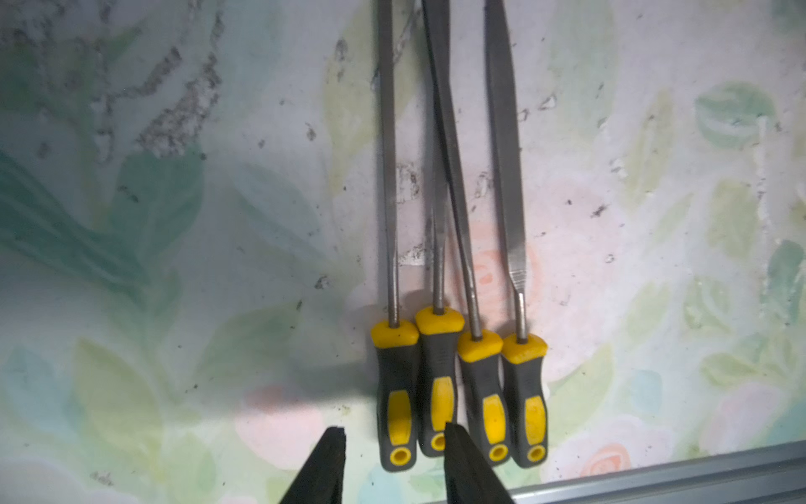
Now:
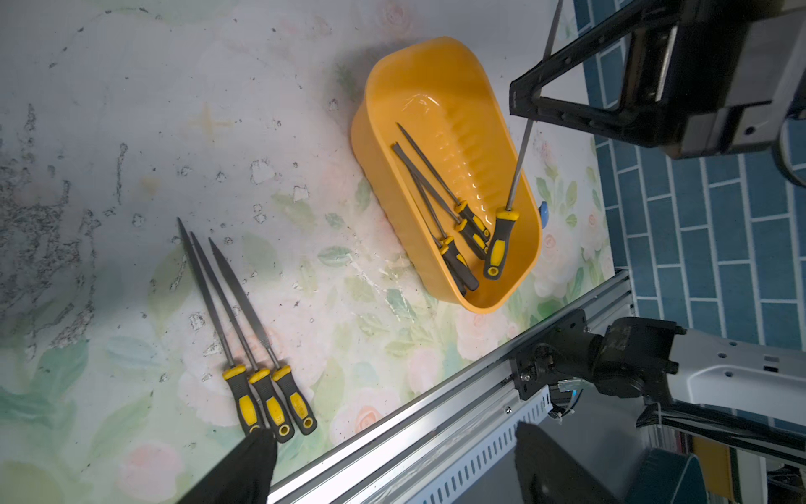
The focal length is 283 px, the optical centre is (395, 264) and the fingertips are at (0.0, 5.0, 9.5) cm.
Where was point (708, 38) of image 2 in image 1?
out of view
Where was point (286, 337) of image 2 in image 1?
[550, 279]
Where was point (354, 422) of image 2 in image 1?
[586, 460]
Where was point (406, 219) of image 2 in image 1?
out of view
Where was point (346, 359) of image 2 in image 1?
[627, 357]
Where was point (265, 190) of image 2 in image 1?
out of view
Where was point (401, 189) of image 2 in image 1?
out of view
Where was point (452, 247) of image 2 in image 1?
out of view
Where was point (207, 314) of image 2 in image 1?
[427, 174]
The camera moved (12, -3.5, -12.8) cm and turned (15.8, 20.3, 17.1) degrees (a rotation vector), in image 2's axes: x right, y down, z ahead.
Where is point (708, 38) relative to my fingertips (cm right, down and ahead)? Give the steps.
In image 1: out of view, so can't triangulate
Estimated depth ≈ 11.3 cm
Right of the camera ≈ 12.5 cm
Down from the camera ≈ -8.5 cm
Offset = (right, down, depth) - fingertips = (12.5, -8.5, 11.3) - (0.0, 5.0, 9.5) = (12.5, -13.5, 1.8) cm
Would closing now pinch that exact spot? no
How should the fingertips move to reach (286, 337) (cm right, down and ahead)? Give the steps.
In image 1: (550, 279)
Lens distortion: small
Corrected for the turn = (550, 279) rotated by (-15.8, -20.3, -17.1) degrees = (449, 324)
Parallax in x = 449 - 286 = 163 px
Pixels from centre = 449 - 395 = 54 px
Depth = (focal length × move right - pixels from centre × move ahead) / parallax = (283 × 12 - 54 × (-12.8)) / 163 = (3396 - (-691.2)) / 163 = 4087.2 / 163 = 25.1 cm
Right of the camera ≈ -9.6 cm
Down from the camera ≈ 6.1 cm
Offset = (right, down, depth) - fingertips = (-9.6, 6.1, 25.1) - (0.0, 5.0, 9.5) = (-9.6, 1.1, 15.6) cm
Would closing now pinch that exact spot? no
